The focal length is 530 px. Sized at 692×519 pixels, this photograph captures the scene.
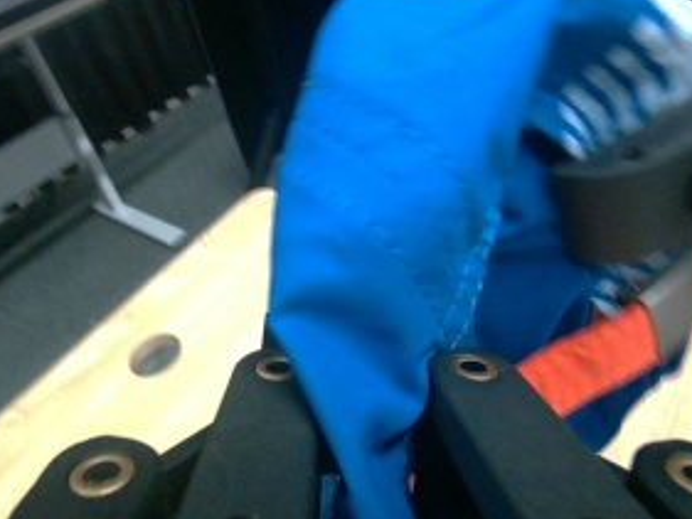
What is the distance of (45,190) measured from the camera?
1.969 meters

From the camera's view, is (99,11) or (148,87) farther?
(148,87)

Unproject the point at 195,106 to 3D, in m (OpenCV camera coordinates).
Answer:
(-0.693, -0.702, 2.399)

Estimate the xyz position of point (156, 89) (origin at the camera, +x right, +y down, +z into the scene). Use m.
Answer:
(-0.850, -0.762, 2.317)

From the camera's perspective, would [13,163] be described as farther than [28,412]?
Yes

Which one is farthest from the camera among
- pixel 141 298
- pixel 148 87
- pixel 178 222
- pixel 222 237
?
pixel 148 87

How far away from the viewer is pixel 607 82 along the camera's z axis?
9.3cm

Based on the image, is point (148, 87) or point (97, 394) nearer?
point (97, 394)

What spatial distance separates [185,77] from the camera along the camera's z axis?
2.427 meters

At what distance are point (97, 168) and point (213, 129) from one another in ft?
2.074

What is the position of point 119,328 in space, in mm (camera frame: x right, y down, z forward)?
(-222, 68, 503)

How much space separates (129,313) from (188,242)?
1.128 metres

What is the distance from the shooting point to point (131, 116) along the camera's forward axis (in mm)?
2246

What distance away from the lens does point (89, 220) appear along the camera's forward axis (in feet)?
6.023

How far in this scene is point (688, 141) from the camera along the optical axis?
8.1 centimetres

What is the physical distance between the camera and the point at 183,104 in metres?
2.446

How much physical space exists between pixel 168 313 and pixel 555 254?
0.464 meters

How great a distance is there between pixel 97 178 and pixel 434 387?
1828 millimetres

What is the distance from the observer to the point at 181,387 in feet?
1.427

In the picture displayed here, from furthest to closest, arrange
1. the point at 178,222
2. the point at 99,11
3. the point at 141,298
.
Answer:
the point at 99,11 > the point at 178,222 > the point at 141,298

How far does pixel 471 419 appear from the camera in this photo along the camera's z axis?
0.209ft

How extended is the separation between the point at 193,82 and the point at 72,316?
1429 mm
